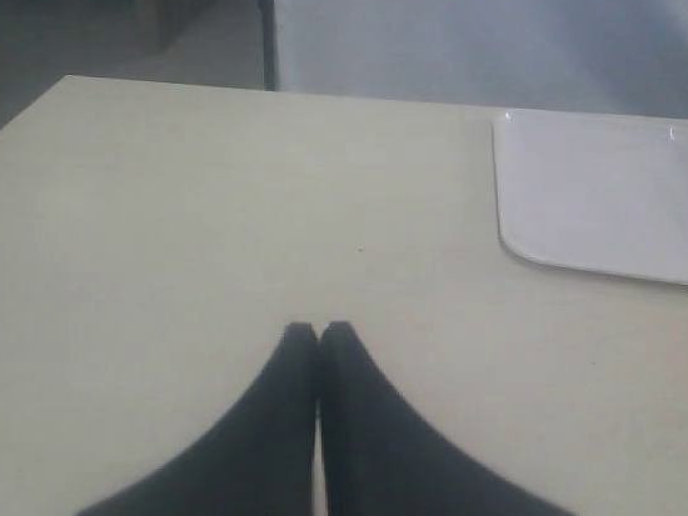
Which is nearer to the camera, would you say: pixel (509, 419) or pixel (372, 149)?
pixel (509, 419)
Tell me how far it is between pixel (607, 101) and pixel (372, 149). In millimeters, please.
543
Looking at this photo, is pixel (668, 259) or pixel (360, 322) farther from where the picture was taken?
pixel (668, 259)
